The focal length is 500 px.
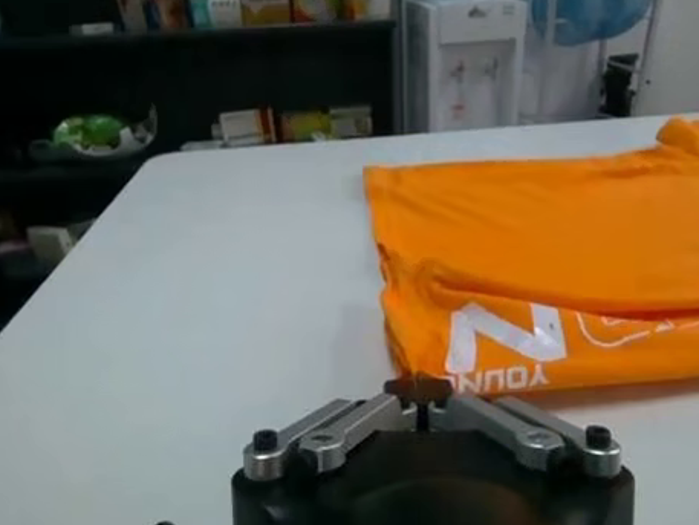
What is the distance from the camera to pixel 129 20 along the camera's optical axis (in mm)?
1644

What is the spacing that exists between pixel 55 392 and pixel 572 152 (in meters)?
0.512

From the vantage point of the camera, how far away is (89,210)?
6.454 ft

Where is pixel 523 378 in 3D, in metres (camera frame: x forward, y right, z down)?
(0.240, 0.086, 0.057)

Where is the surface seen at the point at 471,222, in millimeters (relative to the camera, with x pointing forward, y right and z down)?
(402, 100, -32)

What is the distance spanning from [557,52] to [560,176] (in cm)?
164.6

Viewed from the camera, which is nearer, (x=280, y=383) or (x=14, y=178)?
(x=280, y=383)

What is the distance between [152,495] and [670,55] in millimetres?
2287

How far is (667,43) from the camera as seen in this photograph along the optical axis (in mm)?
1819

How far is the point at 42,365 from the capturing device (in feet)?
0.986

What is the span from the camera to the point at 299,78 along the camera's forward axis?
70.25 inches

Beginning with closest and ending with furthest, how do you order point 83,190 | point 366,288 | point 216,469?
1. point 216,469
2. point 366,288
3. point 83,190

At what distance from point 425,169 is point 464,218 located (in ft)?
0.333

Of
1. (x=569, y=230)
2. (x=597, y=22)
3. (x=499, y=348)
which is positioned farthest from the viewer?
(x=597, y=22)

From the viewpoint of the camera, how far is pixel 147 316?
33.4 cm

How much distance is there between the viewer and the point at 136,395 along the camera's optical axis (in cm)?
27.1

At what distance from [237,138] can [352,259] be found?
1.497 meters

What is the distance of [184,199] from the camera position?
0.498m

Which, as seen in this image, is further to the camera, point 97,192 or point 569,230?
point 97,192

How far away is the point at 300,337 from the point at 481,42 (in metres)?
1.382

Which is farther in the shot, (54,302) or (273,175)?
(273,175)

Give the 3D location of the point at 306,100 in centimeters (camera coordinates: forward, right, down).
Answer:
(182.3, -14.9, -58.1)

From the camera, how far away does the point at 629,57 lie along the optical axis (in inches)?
67.91
